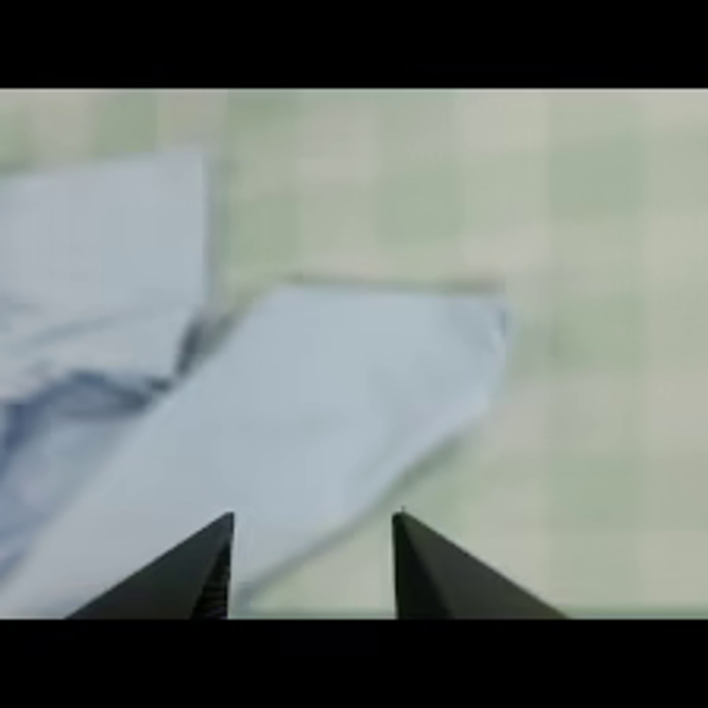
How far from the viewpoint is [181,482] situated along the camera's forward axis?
39.5cm

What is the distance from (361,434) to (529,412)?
8.2 cm

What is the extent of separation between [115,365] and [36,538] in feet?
0.36

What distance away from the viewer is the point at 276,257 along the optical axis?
38.5 cm

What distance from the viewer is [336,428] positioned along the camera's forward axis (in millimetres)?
371

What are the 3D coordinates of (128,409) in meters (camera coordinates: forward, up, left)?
(0.405, -0.008, 0.100)

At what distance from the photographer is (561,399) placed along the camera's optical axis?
0.34 metres

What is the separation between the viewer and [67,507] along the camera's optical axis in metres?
0.41

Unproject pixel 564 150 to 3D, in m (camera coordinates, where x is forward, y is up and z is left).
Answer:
(0.345, 0.116, -0.122)

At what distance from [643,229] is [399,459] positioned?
15.5 cm

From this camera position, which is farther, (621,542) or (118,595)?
(621,542)

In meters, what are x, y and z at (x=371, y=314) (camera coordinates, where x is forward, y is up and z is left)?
(0.368, 0.041, -0.033)

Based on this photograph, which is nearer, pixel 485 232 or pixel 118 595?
pixel 118 595

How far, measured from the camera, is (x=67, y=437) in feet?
1.36

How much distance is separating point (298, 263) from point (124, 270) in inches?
4.06

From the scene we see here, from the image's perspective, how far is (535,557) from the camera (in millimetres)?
343

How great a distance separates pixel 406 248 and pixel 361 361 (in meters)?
0.06

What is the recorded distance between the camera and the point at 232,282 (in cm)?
39.1

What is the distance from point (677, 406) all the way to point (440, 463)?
0.357 ft

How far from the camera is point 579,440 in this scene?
0.34 m
